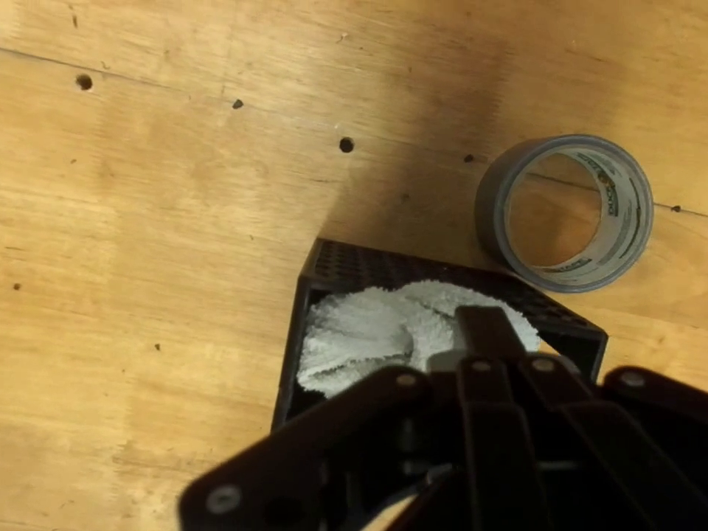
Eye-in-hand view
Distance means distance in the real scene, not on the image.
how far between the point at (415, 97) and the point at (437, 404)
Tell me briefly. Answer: 25.3 centimeters
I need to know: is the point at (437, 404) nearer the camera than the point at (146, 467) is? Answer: Yes
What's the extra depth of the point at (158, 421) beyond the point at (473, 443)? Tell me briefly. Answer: Just about 27.8 centimeters.
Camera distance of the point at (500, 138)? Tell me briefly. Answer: I'd say 33.8 centimeters.
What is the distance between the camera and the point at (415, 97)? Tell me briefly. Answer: 33.3 centimeters from the camera.
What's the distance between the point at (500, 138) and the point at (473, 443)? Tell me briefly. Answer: Somewhere around 28.0 centimeters.
